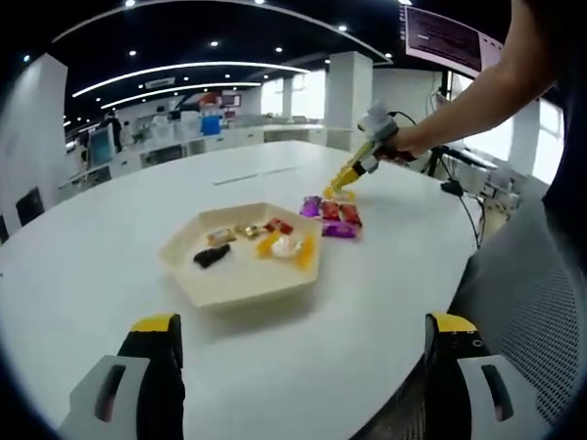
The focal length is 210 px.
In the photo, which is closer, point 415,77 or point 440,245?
point 440,245

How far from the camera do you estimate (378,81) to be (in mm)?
4097

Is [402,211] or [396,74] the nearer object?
[402,211]

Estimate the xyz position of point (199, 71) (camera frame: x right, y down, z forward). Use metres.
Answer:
(-2.719, -4.242, 4.291)

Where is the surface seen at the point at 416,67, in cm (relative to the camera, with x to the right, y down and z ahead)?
(282.1, -364.0, 318.3)

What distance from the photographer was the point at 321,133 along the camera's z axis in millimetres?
3189

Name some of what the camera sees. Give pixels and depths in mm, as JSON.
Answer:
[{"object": "hexagonal tray", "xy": [239, 282], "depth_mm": 222}]

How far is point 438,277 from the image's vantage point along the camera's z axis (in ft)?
0.740

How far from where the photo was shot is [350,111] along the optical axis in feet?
12.328

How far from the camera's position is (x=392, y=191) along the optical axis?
0.517 m

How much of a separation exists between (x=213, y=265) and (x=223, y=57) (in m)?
5.677

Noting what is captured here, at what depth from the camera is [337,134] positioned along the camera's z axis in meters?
3.866

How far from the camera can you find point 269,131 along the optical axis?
114.57 inches

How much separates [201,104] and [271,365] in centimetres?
689.5

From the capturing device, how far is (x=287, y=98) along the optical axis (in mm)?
5465

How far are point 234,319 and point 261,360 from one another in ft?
0.171

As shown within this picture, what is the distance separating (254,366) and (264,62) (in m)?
6.120

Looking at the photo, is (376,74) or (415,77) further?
(376,74)
